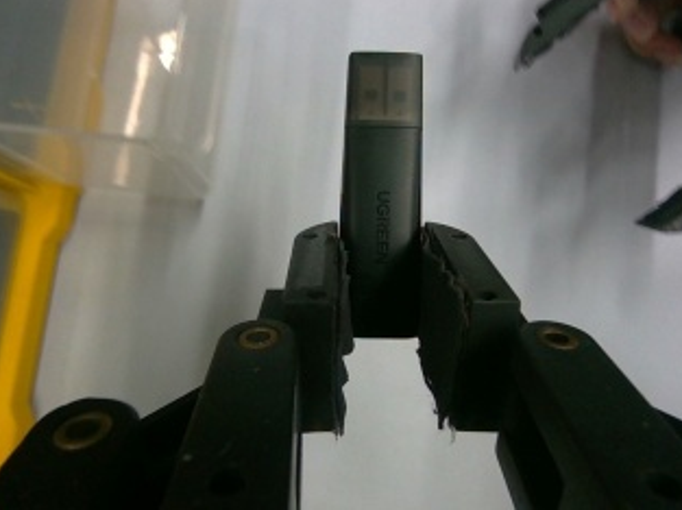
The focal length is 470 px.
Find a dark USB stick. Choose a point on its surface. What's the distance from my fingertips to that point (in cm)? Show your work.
Where the fingertips would meet: at (376, 280), depth ≈ 11.4 cm
Dark USB stick: at (382, 164), depth ≈ 9.0 cm
Ahead = object depth − fingertip depth = 9.0 − 11.4 = -2.4 cm
Right of the fingertips ≈ -0.1 cm
Down from the fingertips ≈ -2.4 cm
Straight-line distance = √(ahead² + right² + down²) = √((-2.4)² + (-0.1)² + (-2.4)²) = 3.4 cm
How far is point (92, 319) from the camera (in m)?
0.238
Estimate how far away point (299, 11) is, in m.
0.267
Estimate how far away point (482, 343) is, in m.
0.069
